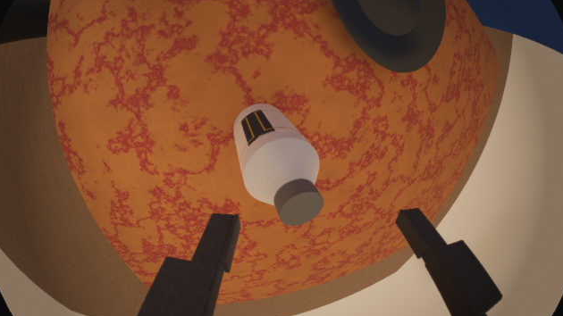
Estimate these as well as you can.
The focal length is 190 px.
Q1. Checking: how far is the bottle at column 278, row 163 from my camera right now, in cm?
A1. 12.6 cm.

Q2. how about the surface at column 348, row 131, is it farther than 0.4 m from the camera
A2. Nope.

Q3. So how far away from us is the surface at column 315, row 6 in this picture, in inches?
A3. 6.4 in.

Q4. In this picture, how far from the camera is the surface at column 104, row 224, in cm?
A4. 21.5 cm.

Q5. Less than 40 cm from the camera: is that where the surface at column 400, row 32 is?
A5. Yep.

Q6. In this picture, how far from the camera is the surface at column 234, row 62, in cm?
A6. 17.5 cm.

